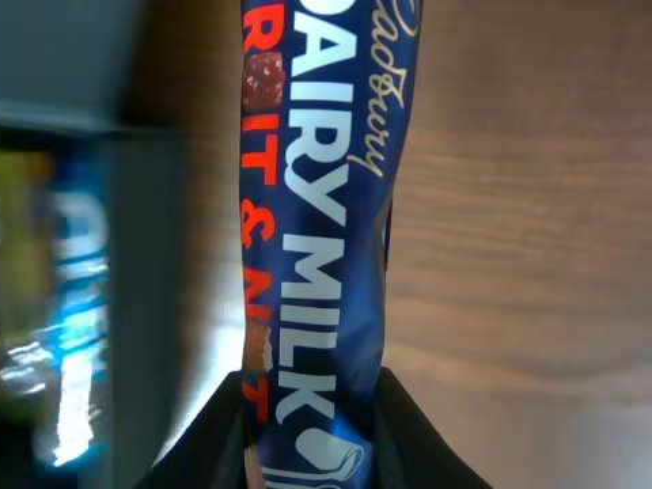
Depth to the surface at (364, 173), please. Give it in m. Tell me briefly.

It's 0.072 m away.

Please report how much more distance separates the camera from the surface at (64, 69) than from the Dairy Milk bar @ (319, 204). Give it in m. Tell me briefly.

by 0.077 m

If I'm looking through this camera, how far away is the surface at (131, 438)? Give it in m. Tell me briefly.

Somewhere near 0.199 m.

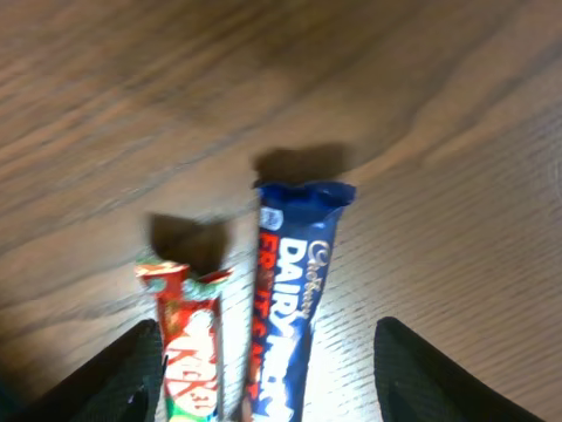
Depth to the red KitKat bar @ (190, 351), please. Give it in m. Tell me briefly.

It's 0.156 m away.

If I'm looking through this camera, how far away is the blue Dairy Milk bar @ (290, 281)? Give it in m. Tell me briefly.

Somewhere near 0.150 m.

